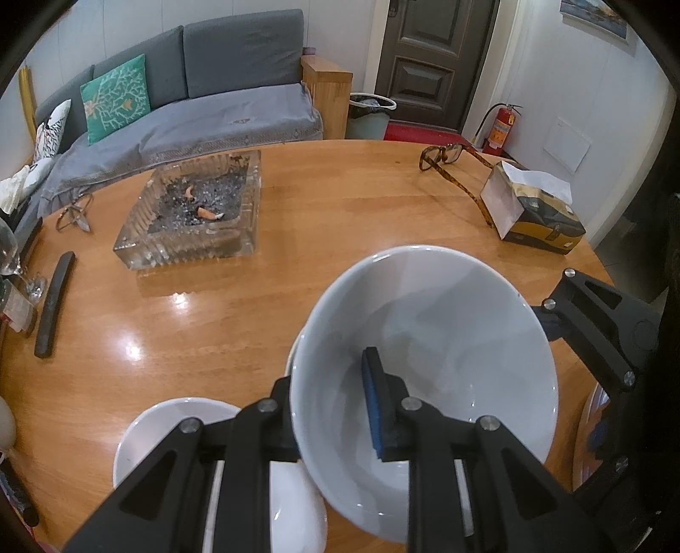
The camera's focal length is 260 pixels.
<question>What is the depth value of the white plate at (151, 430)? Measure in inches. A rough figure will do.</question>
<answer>4 inches.</answer>
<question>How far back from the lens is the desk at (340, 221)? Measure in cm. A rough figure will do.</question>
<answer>28 centimetres from the camera.</answer>
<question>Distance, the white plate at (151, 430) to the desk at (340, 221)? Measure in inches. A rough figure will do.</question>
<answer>My estimate is 10 inches.</answer>
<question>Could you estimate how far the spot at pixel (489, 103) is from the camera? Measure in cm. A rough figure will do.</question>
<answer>The spot at pixel (489, 103) sits about 135 centimetres away.</answer>
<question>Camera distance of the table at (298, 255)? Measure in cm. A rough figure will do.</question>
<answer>Estimated at 25 centimetres.</answer>
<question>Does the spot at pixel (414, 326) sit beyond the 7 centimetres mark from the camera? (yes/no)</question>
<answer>yes</answer>
